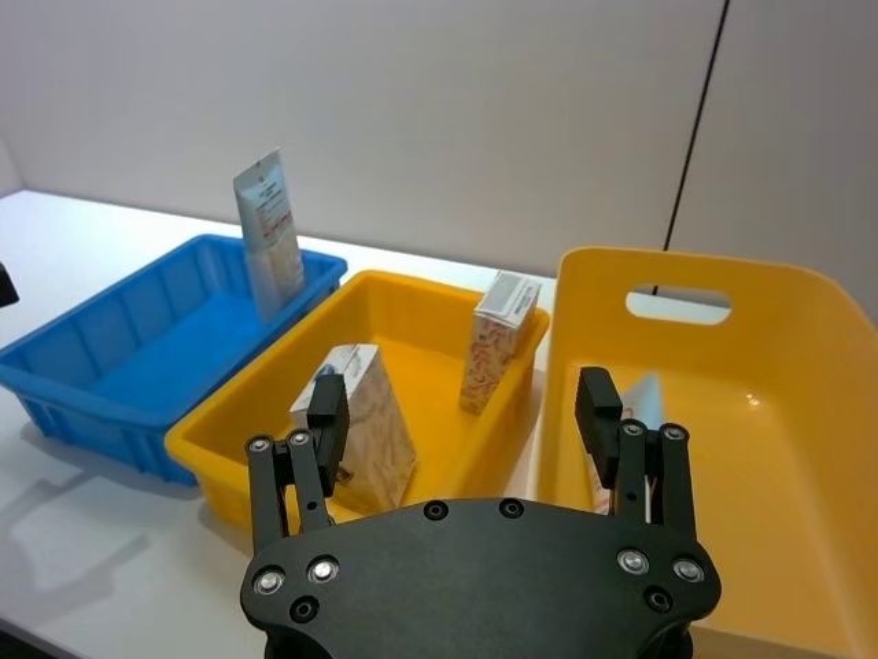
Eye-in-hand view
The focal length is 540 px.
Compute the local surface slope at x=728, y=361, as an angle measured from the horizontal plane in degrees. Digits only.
85
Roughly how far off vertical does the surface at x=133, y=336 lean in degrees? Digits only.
3
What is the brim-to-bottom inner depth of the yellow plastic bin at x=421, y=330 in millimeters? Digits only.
70
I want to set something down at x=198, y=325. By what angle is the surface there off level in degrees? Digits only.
1
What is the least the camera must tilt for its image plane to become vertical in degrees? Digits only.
35
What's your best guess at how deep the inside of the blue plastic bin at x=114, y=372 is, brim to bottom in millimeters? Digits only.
69
